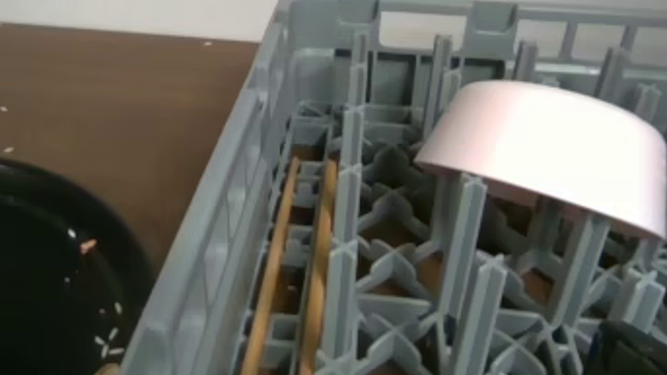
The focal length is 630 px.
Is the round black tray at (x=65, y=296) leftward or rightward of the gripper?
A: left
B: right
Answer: A
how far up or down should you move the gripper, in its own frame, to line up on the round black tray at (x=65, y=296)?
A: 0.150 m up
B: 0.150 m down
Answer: B
